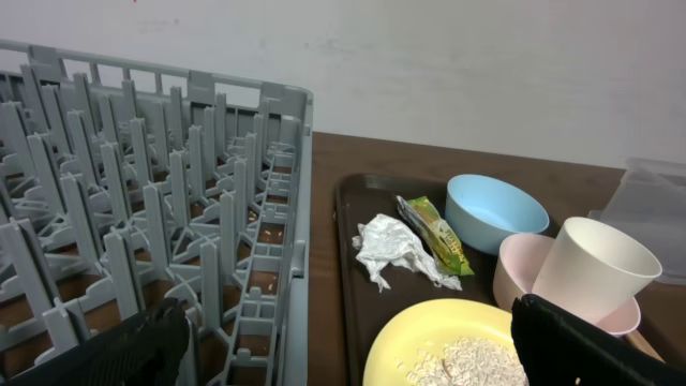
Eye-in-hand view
> If the gripper moves left in the camera's view, relative to the yellow-green wrapper is it heading toward it or away from it?
Away from it
> If this photo were printed and then turned round through a half circle, which side would the light blue bowl at (491, 210) be on, right or left?
Left
> If the photo were mistakenly rotated 180 degrees and then flipped left-to-right, which side of centre would the big yellow plate at (446, 320) be on, left or right?
Right
> Do you agree or disagree: the gripper isn't to the right of the white tissue in the wrist camera image.
Agree
